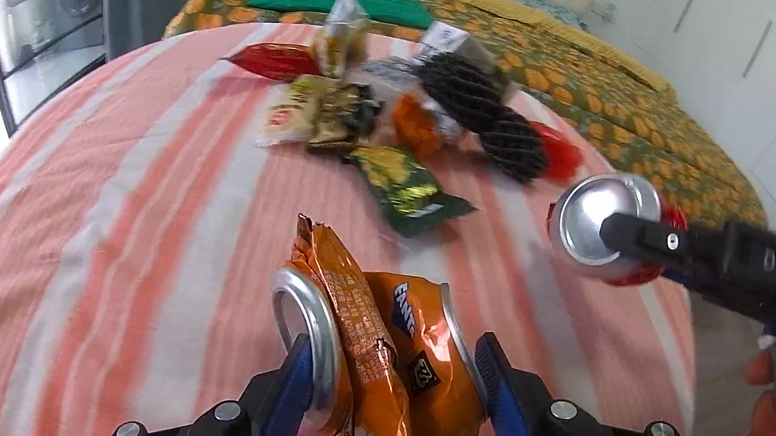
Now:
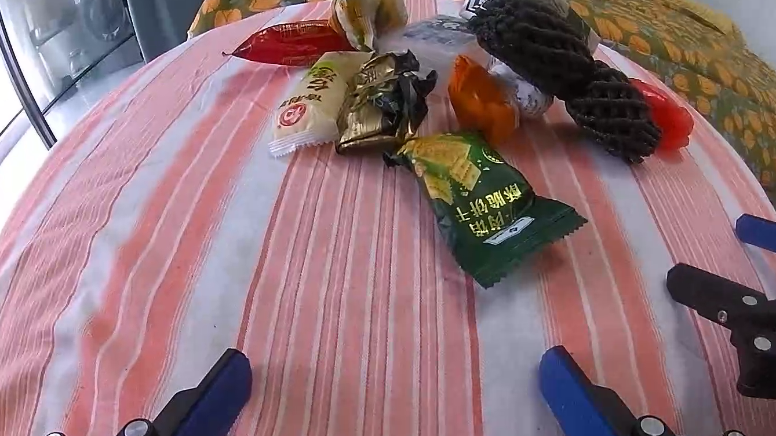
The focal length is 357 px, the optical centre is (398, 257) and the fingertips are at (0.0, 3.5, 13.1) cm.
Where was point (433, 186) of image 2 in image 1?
[377, 178]
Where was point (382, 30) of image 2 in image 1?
[350, 63]
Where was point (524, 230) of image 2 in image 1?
[435, 211]
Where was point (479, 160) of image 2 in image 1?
[409, 165]
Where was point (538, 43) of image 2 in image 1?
[462, 91]
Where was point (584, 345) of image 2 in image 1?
[470, 287]
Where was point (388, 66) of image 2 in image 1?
[351, 93]
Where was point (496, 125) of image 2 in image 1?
[423, 145]
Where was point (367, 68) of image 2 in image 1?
[335, 92]
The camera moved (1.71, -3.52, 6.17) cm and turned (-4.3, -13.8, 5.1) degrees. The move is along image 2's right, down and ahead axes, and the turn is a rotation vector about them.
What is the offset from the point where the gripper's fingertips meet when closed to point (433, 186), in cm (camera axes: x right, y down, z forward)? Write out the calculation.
In image 1: (377, 178)
Lens distortion: small
Corrected for the turn = (377, 178) rotated by (4.3, 13.8, -5.1) degrees = (456, 146)
Disparity in y = 146 - 186 = -40 px
Pixels from centre = 146 - 257 = -111 px
Depth = (focal length × move down - pixels from centre × move ahead) / disparity = (357 × (-3.52) - (-111) × 6.17) / (-40) = (-1256.64 - (-684.87)) / (-40) = -571.77 / (-40) = 14.3 cm
Right of the camera = (x - centre x) × depth / focal length = (433 - 398) × 14.3 / 357 = 1.4 cm
Down from the camera = (y - centre y) × depth / focal length = (186 - 257) × 14.3 / 357 = -2.8 cm
From the fingertips = (right, down, depth) - fingertips = (1.4, -2.8, 14.3) - (0.0, 3.5, 13.1) = (1.4, -6.3, 1.2) cm
Between the fingers? no
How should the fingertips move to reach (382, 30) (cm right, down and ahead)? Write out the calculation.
In image 1: (350, 63)
Lens distortion: too large to triangulate
Depth ≈ 20.1 cm
Right of the camera ≈ -1.0 cm
Down from the camera ≈ -15.1 cm
From the fingertips = (right, down, depth) - fingertips = (-1.0, -15.1, 20.1) - (0.0, 3.5, 13.1) = (-1.0, -18.6, 7.0) cm
Between the fingers? no
